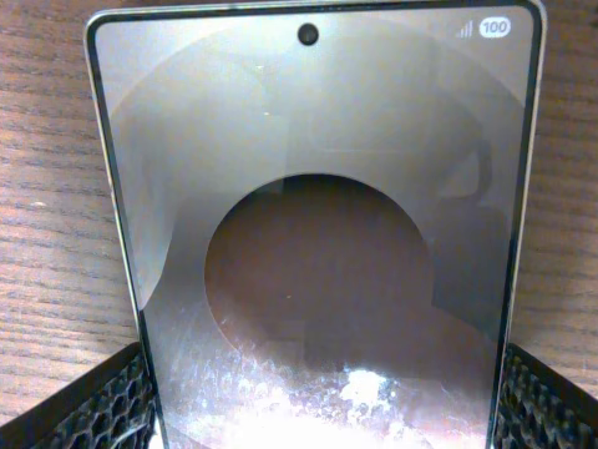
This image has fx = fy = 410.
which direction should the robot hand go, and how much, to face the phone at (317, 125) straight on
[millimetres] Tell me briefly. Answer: Shift it 0 millimetres left and 57 millimetres up.
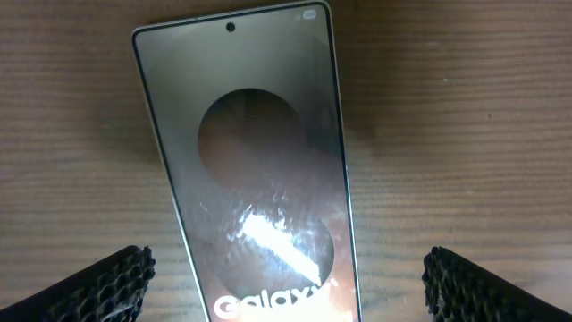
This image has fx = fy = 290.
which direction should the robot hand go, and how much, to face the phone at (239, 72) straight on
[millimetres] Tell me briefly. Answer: Shift it 18 millimetres left and 54 millimetres up.
